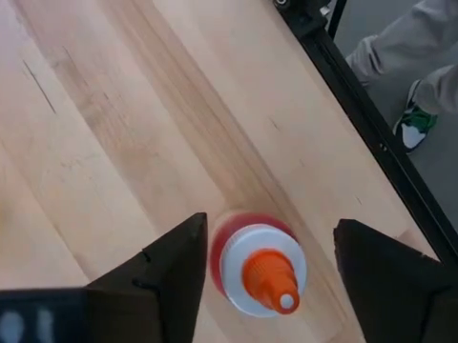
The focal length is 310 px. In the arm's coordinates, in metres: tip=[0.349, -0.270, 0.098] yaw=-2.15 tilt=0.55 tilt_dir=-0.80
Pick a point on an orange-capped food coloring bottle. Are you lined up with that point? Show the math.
Orange-capped food coloring bottle: at (259, 272)
Going straight down, the gripper lands at: (275, 228)
Offset right in the picture ≈ -0.010 m
Offset up in the picture ≈ -0.012 m
Picture right, in the arm's axes = (cos(yaw), sin(yaw)) = (cos(-2.15), sin(-2.15)) = (-0.547, -0.837)
Picture up, in the arm's axes = (-sin(yaw), cos(yaw)) = (0.837, -0.547)
Move = offset right × picture right + offset up × picture up = -0.010 × (-0.547, -0.837) + (-0.012) × (0.837, -0.547) = (-0.005, 0.015) m
New position = tip + move = (0.349, -0.270) + (-0.005, 0.015) = (0.344, -0.255) m
Length of the move = √((-0.005)² + 0.015²) = 0.016 m
Lined up (within 0.02 m)? 0.016 < 0.02, so yes
